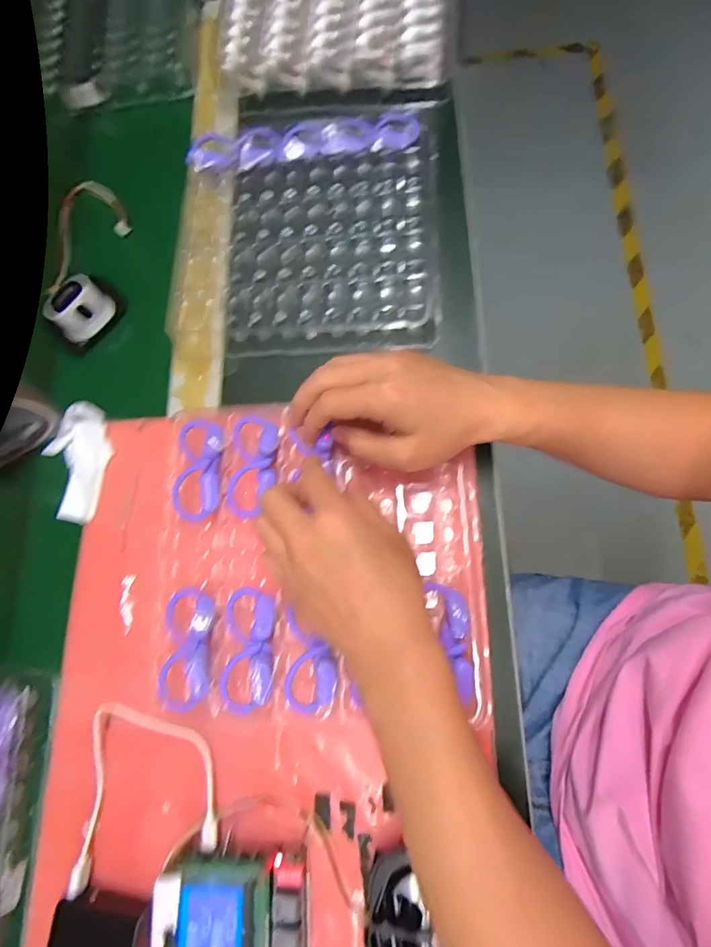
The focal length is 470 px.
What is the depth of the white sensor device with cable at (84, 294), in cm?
47.8
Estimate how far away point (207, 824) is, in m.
0.336
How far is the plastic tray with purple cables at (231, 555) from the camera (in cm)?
37.6
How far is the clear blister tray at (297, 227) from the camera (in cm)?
47.3
